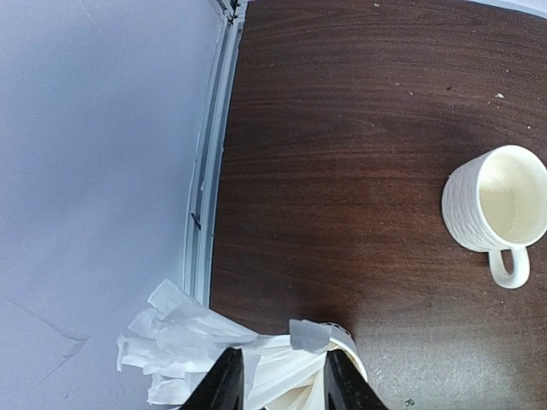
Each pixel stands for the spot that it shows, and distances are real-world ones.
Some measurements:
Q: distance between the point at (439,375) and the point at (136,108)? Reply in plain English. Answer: The distance is about 46.3cm.
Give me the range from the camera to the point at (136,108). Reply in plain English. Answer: Roughly 28.2cm from the viewpoint.
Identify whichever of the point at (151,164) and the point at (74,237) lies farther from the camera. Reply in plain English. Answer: The point at (151,164), by depth.
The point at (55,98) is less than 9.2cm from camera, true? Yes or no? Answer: No
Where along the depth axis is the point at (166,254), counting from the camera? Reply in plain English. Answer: 36.0cm.
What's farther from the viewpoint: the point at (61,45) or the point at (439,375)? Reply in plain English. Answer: My answer is the point at (439,375).
